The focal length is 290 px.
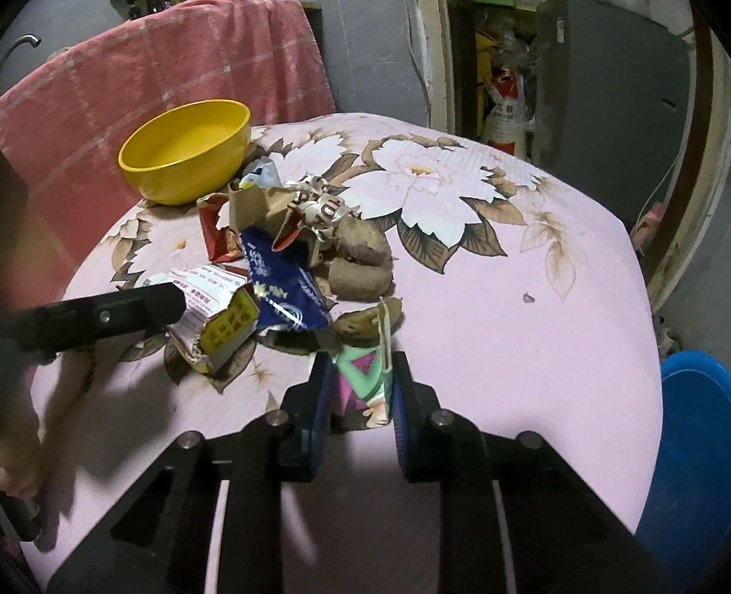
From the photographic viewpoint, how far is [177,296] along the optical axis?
10.9 cm

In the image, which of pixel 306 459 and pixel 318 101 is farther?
pixel 318 101

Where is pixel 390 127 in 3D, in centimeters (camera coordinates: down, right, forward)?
(-15.8, 2.4, 24.0)

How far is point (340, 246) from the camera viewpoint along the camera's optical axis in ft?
0.49

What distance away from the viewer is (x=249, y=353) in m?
0.13

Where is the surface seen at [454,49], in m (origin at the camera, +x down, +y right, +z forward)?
(-0.523, 0.194, 0.431)

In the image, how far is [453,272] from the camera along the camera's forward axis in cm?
14.7

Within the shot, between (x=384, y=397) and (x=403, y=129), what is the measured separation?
234mm

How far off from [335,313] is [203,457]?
96mm

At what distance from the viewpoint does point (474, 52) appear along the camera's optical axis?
88.0 cm

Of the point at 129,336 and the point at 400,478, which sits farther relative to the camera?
the point at 129,336

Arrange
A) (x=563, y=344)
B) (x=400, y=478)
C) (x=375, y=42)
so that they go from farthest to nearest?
1. (x=375, y=42)
2. (x=563, y=344)
3. (x=400, y=478)

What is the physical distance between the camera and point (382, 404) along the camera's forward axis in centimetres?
11.0

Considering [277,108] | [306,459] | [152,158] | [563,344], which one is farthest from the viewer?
[277,108]

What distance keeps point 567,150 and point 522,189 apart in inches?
33.32

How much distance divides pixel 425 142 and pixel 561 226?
12.4 cm

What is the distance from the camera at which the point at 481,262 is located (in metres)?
0.15

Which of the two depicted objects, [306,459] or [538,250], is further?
[538,250]

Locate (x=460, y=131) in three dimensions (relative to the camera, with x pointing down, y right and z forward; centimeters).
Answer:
(-40.7, 23.8, 61.4)

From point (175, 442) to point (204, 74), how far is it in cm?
41.1

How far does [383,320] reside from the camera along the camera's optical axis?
127 millimetres

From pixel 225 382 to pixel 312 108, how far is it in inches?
20.31

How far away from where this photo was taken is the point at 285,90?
0.39m
